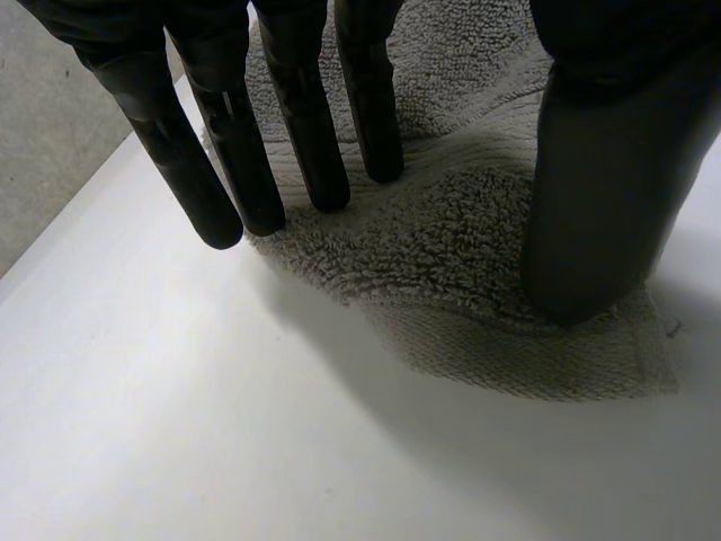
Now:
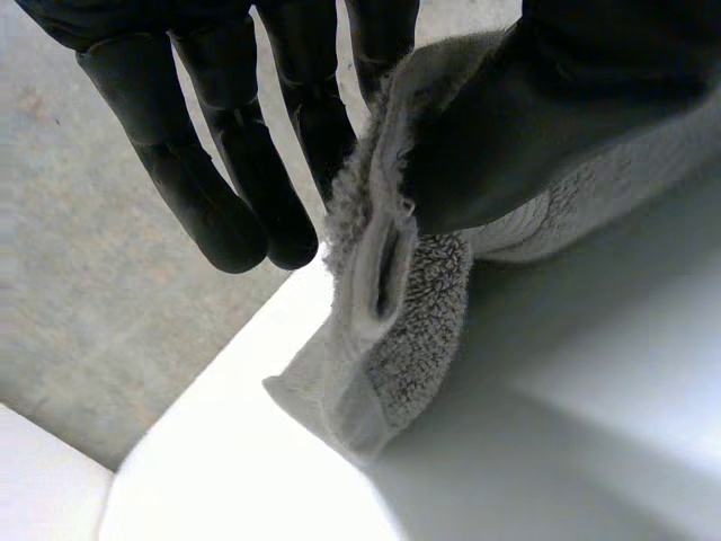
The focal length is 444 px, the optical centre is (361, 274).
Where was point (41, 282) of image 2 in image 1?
out of view
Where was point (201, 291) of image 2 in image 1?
[35, 128]
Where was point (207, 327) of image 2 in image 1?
[52, 170]
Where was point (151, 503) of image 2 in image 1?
out of view
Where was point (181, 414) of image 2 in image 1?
[31, 261]
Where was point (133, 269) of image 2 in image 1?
out of view
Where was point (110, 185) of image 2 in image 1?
out of view
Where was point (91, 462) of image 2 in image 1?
out of view
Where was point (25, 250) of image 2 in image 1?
out of view
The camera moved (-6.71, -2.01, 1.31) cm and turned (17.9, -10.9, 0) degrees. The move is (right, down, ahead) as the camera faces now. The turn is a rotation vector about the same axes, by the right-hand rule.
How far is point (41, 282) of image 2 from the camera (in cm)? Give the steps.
Same point in image 1: out of view, so can't triangulate
Estimated depth: about 58.8 cm
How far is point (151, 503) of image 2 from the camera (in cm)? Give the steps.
Same point in image 1: out of view, so can't triangulate
Estimated depth: about 43.8 cm
